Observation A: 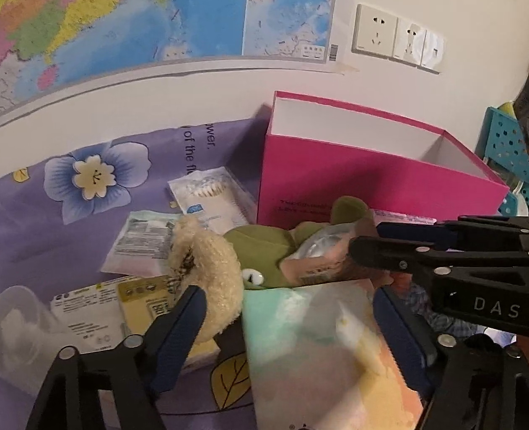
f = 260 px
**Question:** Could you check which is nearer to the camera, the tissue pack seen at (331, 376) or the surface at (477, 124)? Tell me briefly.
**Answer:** It's the tissue pack seen at (331, 376).

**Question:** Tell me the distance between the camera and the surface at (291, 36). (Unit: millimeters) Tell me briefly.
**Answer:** The camera is 301 mm from the surface at (291, 36).

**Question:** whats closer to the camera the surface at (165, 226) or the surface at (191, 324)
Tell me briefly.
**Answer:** the surface at (191, 324)

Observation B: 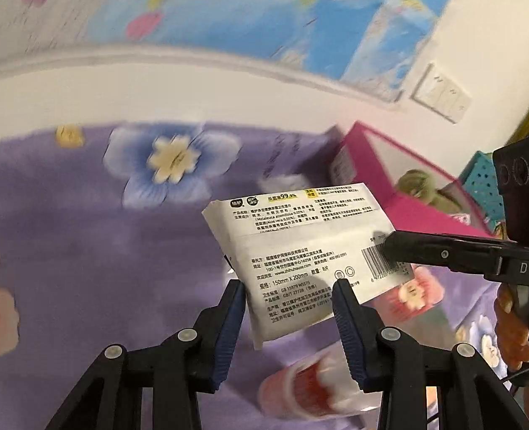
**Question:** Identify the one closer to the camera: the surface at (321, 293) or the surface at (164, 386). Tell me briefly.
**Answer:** The surface at (164, 386) sits closer.

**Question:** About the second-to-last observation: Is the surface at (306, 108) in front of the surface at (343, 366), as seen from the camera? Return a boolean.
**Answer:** False

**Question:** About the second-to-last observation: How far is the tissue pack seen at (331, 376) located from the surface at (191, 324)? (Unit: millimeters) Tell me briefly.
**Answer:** It's about 73 mm.

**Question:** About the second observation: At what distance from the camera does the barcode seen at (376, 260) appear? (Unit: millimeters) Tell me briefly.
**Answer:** 142 mm or so.

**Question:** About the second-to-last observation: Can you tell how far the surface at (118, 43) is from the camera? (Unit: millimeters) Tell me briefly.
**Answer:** Estimated at 231 mm.

